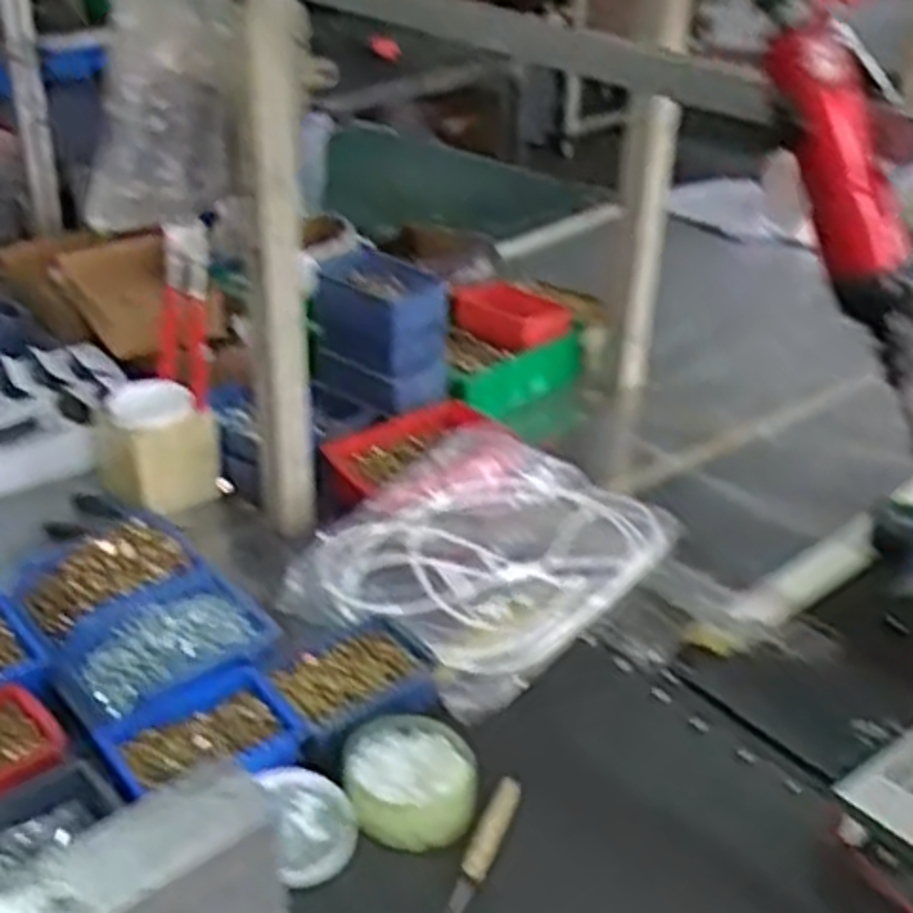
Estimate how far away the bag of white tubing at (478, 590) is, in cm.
115.8
